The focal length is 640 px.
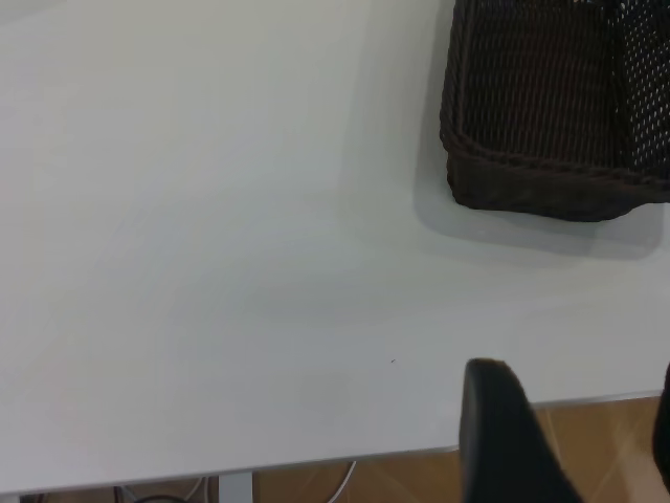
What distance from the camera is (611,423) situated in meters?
1.325

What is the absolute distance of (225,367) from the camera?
481 millimetres

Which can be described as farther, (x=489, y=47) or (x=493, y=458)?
(x=489, y=47)

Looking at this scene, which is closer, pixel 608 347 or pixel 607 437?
pixel 608 347

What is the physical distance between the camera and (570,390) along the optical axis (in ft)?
1.547

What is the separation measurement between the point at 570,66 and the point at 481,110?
9.9cm

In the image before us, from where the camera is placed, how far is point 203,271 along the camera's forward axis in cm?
51.7

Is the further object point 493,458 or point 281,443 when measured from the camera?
point 281,443

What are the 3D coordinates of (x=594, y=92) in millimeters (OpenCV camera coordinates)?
(226, -150, 581)

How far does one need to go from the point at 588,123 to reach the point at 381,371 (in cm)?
29.0

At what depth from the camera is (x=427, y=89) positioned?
0.595m

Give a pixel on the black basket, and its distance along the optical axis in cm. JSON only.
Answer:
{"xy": [555, 105], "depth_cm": 57.5}

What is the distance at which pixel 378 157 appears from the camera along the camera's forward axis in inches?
22.17

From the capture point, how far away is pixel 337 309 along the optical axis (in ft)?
1.644

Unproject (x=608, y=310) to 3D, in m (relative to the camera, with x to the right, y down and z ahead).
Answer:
(0.206, 0.040, 0.500)

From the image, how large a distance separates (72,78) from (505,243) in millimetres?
422

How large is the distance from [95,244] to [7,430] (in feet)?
0.504

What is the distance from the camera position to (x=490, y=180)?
1.544ft
